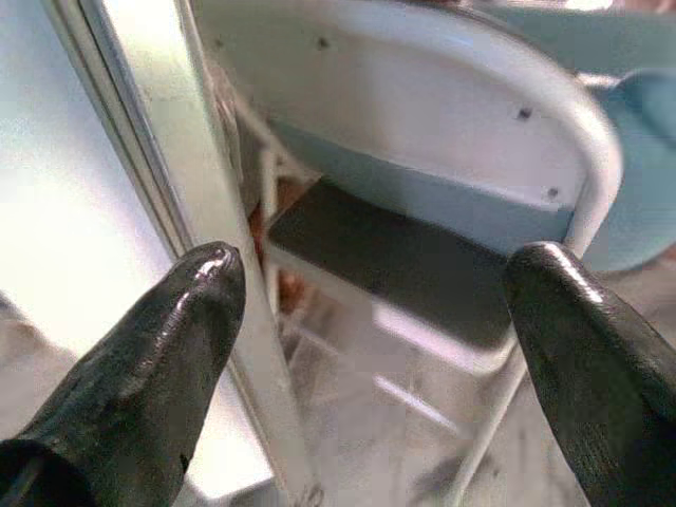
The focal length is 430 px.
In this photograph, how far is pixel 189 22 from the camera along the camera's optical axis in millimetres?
171

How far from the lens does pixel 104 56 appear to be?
169 mm

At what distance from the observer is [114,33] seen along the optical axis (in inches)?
6.12

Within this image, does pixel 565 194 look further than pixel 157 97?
Yes

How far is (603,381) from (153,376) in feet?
0.227

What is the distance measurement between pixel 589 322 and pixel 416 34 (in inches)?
8.81

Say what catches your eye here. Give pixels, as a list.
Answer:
- pale blue chair (423, 138)

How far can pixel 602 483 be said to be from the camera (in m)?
0.067

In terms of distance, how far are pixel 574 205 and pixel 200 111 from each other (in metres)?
0.275

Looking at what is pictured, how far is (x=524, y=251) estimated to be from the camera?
9.4cm

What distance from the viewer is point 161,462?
0.210ft

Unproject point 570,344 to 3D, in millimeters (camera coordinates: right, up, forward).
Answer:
(42, -17, 75)

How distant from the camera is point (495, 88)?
25.9cm

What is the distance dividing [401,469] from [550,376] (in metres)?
0.821

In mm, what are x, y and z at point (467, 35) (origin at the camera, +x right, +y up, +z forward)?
(74, 121, 232)

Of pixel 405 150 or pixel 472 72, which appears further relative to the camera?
pixel 405 150

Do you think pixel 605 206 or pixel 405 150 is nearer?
pixel 605 206

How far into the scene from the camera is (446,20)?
0.233 m
